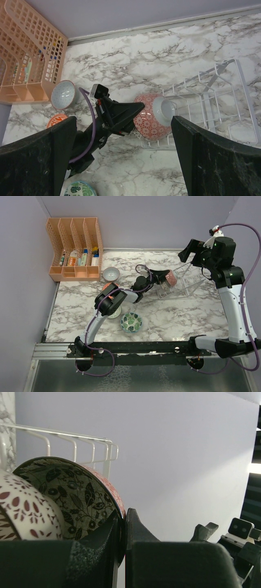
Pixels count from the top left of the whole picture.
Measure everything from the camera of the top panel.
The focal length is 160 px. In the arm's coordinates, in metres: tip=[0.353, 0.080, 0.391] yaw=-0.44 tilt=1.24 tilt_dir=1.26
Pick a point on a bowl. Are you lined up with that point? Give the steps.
Bowl: pixel (151, 118)
Spot straight below the gripper: (165, 139)
Error right in the picture ≈ -0.017 m
Error up in the picture ≈ 0.039 m
Picture right, in the arm's axes = (cos(yaw), sin(yaw)) = (cos(-0.44), sin(-0.44)) = (0.905, -0.426)
Picture up, in the arm's axes = (-sin(yaw), cos(yaw)) = (0.426, 0.905)
Move = error right * picture right + error up * picture up = -0.017 * (0.905, -0.426) + 0.039 * (0.426, 0.905) = (0.001, 0.043) m
Target = tip + move = (0.353, 0.080) + (0.001, 0.043) = (0.354, 0.123) m
Distance to move = sqrt(0.001^2 + 0.043^2) = 0.043 m
Lined up (within 0.02 m)? 0.043 >= 0.02, so no
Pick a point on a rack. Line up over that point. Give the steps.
Rack: pixel (212, 94)
Spot straight below the gripper: (165, 139)
Error right in the picture ≈ 0.133 m
Error up in the picture ≈ 0.136 m
Picture right, in the arm's axes = (cos(yaw), sin(yaw)) = (cos(-0.44), sin(-0.44)) = (0.905, -0.426)
Picture up, in the arm's axes = (-sin(yaw), cos(yaw)) = (0.426, 0.905)
Move = error right * picture right + error up * picture up = 0.133 * (0.905, -0.426) + 0.136 * (0.426, 0.905) = (0.178, 0.066) m
Target = tip + move = (0.353, 0.080) + (0.178, 0.066) = (0.531, 0.146) m
Distance to move = sqrt(0.178^2 + 0.066^2) = 0.190 m
Lined up already (within 0.02 m)? 0.190 >= 0.02, so no
